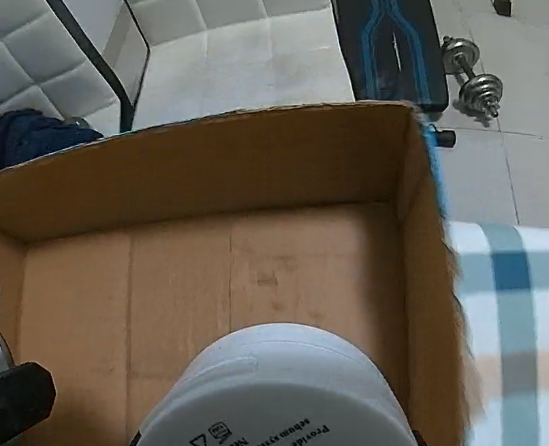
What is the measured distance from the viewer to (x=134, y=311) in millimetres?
297

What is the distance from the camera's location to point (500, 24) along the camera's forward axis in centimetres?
126.2

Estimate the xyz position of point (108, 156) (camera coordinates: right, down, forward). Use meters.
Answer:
(-0.097, -0.044, 0.236)

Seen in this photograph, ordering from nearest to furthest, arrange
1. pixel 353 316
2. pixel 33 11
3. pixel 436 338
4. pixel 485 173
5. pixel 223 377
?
pixel 223 377 → pixel 436 338 → pixel 353 316 → pixel 33 11 → pixel 485 173

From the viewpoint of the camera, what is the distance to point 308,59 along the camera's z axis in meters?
0.76

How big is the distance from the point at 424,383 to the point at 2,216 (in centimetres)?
32.5

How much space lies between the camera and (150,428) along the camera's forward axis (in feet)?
0.24

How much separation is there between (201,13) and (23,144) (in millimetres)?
438

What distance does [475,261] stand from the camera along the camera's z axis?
26.8 centimetres

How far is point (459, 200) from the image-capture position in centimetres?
102.5

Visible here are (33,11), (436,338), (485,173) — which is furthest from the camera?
(485,173)

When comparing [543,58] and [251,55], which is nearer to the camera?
[251,55]

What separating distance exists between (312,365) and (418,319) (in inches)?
6.39

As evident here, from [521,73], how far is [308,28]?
32.58 inches

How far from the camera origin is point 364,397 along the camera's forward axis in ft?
0.24

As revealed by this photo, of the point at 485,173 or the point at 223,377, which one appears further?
the point at 485,173

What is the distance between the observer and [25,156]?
0.70m

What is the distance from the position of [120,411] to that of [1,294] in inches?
5.88

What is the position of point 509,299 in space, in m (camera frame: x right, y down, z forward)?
(0.162, 0.045, 0.255)

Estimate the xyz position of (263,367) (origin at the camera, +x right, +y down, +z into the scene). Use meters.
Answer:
(-0.002, 0.027, 0.077)

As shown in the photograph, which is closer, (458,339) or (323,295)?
(458,339)

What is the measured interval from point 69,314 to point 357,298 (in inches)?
8.93

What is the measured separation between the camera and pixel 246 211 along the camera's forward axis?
12.06 inches
